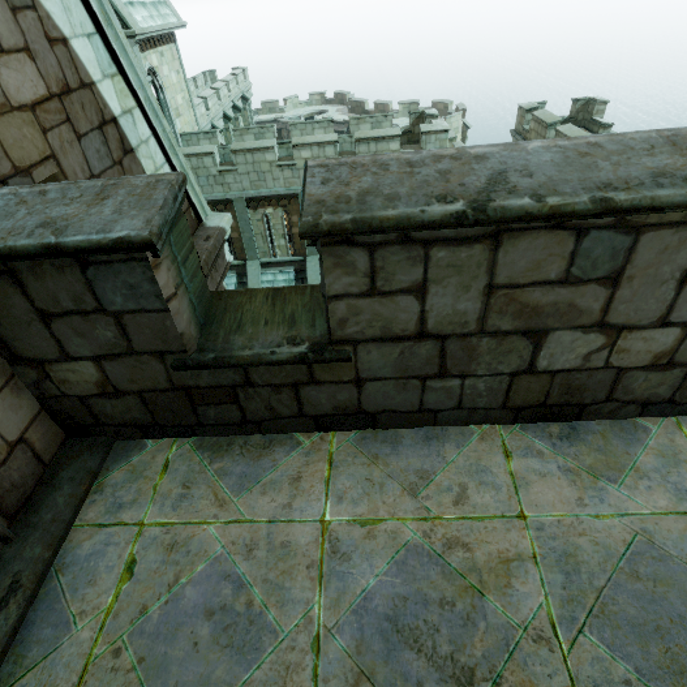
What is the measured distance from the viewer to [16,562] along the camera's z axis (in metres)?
2.43

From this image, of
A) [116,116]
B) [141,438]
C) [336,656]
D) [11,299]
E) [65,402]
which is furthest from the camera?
[116,116]

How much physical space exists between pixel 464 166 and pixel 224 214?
194 inches

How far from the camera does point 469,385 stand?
2.79 metres

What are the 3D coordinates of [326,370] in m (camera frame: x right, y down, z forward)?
(-0.11, 0.18, 2.70)

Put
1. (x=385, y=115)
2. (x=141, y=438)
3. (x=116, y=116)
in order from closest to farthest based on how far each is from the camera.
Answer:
(x=141, y=438), (x=116, y=116), (x=385, y=115)

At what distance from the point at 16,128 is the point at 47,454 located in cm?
230

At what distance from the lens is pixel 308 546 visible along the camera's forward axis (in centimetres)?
244

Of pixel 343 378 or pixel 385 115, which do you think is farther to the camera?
pixel 385 115

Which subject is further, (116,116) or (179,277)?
(116,116)

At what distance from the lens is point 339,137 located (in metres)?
21.7

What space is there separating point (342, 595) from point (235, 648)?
592mm

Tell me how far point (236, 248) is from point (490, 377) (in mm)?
21090

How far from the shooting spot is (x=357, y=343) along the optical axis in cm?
255

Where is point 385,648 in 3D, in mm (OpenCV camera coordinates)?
(204, 1502, 2034)

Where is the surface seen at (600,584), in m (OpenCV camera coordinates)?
(1.34, 1.26, 2.19)

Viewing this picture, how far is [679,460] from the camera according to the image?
2711 millimetres

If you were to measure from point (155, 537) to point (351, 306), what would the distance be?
1.87 metres

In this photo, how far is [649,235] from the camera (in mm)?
2104

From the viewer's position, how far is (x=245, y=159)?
19.0 meters

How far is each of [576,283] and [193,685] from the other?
2811 millimetres

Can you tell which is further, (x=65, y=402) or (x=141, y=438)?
(x=141, y=438)

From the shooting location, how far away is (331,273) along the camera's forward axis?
2.24 m
